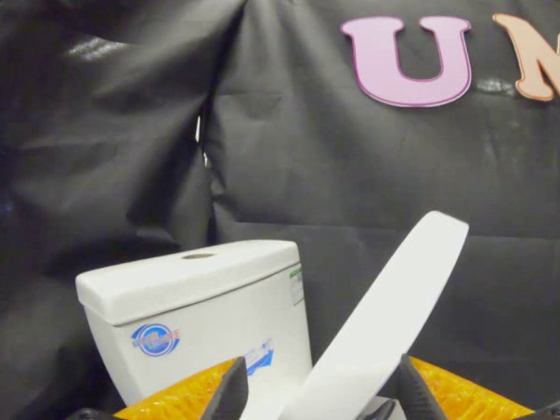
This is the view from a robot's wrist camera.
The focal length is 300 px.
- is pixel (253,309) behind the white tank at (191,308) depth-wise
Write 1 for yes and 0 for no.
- 1
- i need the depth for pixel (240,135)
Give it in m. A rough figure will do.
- It's 0.70 meters away.
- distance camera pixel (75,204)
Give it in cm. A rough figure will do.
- It's roughly 40 centimeters from the lens.
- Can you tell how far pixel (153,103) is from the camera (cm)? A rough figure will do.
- Roughly 54 centimeters.
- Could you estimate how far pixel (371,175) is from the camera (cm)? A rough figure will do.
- I'd say 62 centimeters.
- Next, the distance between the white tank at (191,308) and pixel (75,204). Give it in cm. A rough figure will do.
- Around 29 centimeters, point to point.
